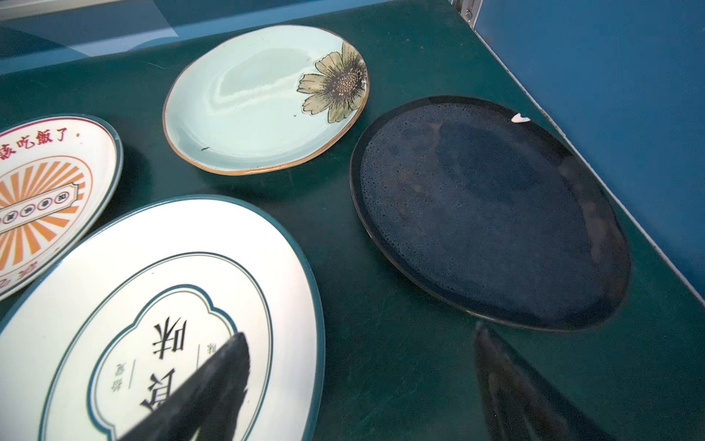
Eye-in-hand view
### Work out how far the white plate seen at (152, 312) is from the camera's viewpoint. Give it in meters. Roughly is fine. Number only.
0.17

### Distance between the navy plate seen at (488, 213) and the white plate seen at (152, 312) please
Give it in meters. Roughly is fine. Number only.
0.25

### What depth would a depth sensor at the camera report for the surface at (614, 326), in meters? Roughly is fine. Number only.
0.16

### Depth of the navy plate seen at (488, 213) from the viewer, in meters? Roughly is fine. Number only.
0.19

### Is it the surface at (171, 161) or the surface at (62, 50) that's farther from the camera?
surface at (62, 50)

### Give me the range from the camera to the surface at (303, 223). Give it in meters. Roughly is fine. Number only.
0.20

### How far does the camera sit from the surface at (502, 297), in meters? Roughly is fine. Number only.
0.16

